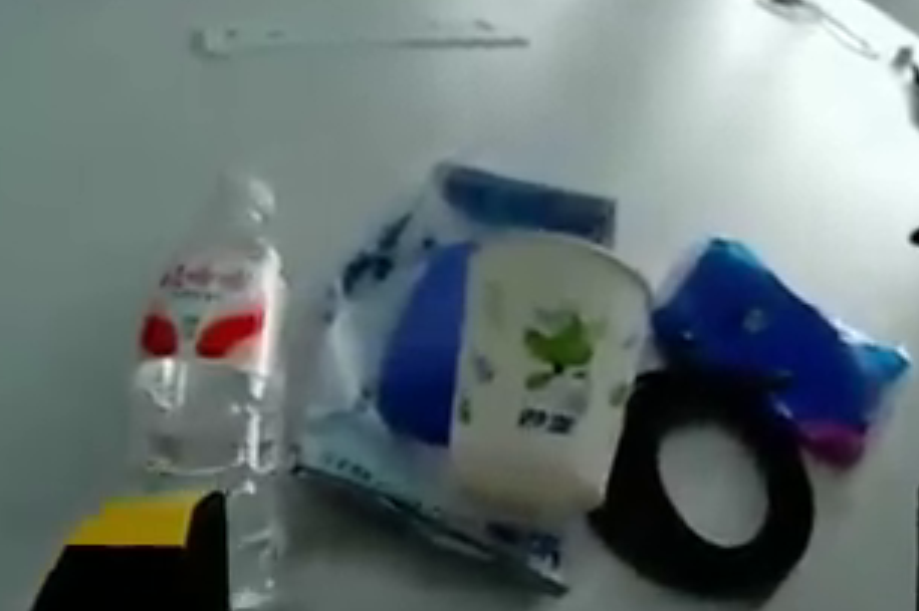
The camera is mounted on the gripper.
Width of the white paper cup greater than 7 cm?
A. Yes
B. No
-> B.
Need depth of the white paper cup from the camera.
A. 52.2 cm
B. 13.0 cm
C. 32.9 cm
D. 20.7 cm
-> D.
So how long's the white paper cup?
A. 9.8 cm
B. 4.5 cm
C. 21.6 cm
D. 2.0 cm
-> A.
